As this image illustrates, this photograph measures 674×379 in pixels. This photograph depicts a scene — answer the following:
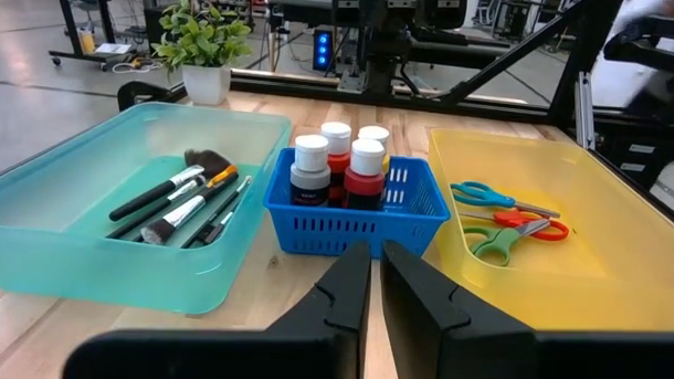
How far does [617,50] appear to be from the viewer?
645mm

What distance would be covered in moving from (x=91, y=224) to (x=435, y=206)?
1.041ft

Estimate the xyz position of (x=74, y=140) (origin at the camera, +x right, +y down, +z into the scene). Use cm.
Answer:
(-24.3, -4.5, 33.3)

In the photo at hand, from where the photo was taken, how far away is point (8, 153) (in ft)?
7.244

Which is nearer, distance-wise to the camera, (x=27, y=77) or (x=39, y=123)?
(x=39, y=123)

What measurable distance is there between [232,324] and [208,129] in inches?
10.63

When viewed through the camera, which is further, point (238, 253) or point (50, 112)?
point (50, 112)

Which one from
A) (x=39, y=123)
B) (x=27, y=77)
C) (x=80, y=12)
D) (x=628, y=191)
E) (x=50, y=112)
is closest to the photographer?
(x=628, y=191)

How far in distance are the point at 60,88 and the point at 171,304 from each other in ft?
13.015

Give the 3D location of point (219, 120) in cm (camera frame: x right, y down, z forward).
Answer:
(-14.4, -8.4, 44.0)

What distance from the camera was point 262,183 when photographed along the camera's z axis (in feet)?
1.088

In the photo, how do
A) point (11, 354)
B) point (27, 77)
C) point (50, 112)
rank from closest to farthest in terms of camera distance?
point (11, 354) < point (50, 112) < point (27, 77)

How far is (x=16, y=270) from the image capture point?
0.806ft

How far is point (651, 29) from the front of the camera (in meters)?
0.615

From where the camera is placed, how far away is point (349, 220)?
0.950 ft

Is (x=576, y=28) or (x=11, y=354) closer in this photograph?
(x=11, y=354)

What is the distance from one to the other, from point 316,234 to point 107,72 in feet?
14.638

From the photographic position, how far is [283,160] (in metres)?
0.363

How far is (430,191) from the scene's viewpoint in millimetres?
337

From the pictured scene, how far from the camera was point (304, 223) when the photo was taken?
0.296 m

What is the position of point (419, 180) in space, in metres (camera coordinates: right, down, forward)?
(0.088, -0.009, 0.380)

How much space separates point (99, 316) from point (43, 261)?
0.052 metres

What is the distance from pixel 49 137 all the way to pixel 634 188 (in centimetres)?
307.9
